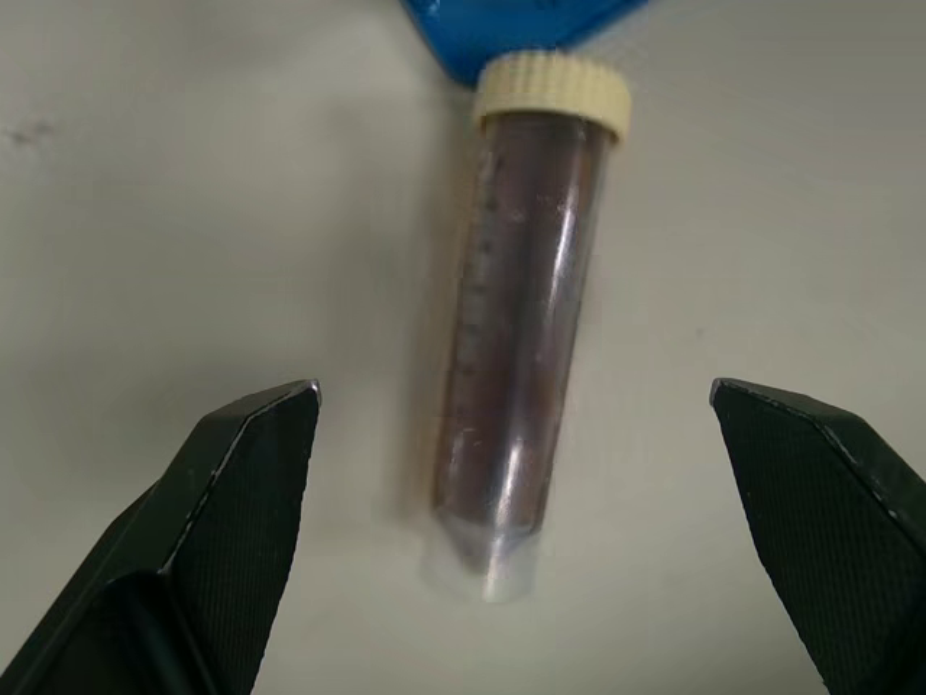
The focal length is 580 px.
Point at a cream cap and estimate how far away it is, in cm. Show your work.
Pixel: (528, 80)
Opposite edges: (479, 83), (629, 101)
Size in the image = sqrt((629 - 479)**2 + (101 - 83)**2) = 151 px
Actual size ~ 3.3 cm
Distance = focal length * actual size / size in the image = 580 * 3.3 / 151 = 12.7 cm
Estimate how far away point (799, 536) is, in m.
0.076
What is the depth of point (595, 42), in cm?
14.2
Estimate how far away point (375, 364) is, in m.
0.151
